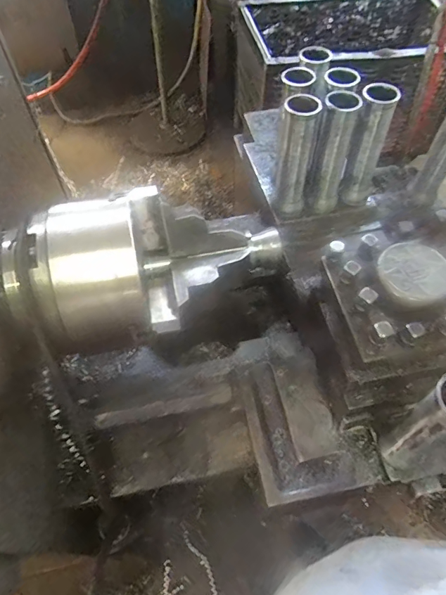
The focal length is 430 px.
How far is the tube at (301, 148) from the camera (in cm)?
67.1
